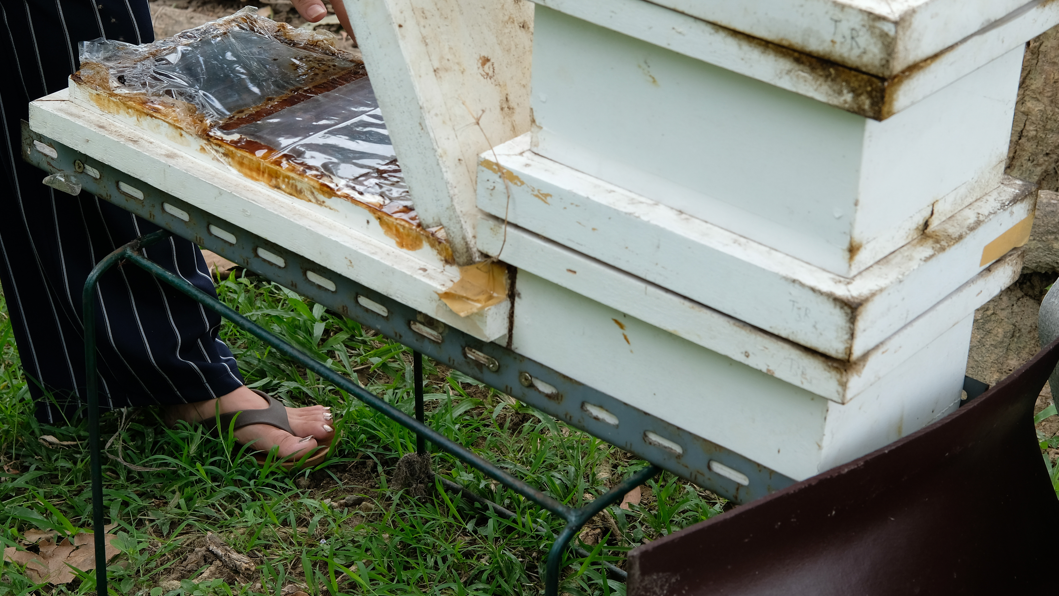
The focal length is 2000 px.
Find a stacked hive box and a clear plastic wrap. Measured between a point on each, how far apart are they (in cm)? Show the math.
Stacked hive box: at (765, 120), depth ≈ 144.6 cm
Clear plastic wrap: at (263, 99), depth ≈ 181.6 cm
Difference in the image plane ≈ 41.3 cm
Depth difference = 181.6 − 144.6 = 37.0 cm
Distance = √(difference in the image plane² + depth difference²) = √(41.3² + 37.0²) = 55.4 cm
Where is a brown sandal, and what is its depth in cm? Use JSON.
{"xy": [274, 420], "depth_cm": 235.0}
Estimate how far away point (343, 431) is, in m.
2.38
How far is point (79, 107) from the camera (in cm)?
180.4
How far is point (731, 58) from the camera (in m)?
1.43
